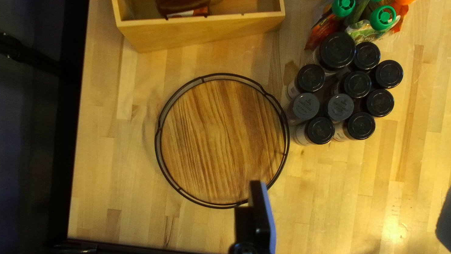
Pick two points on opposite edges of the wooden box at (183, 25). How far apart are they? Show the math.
Physical span ≈ 28.1 cm
Endpoints: (117, 25), (279, 25)
Span in the image = 279 − 117 = 162 px
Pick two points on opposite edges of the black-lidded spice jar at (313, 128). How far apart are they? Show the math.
Physical span ≈ 4.0 cm
Endpoints: (313, 118), (314, 144)
Span in the image = √((314 − 313)² + (144 − 118)²) = 26 px
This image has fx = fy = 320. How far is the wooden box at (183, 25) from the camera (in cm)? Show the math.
Depth = focal length × physical span ÷ span in the image = 320 × 28.1 ÷ 162 = 55.5 cm
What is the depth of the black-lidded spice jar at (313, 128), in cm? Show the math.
Depth = focal length × physical span ÷ span in the image = 320 × 4.0 ÷ 26 = 49.2 cm
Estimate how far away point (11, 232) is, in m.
0.67
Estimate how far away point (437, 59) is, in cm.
59.7
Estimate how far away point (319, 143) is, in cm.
50.2
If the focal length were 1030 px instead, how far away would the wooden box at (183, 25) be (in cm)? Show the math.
Depth = focal length × physical span ÷ span in the image = 1030 × 28.1 ÷ 162 = 178.7 cm
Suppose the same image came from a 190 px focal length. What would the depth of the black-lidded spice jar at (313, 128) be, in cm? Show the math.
Depth = focal length × physical span ÷ span in the image = 190 × 4.0 ÷ 26 = 29.2 cm
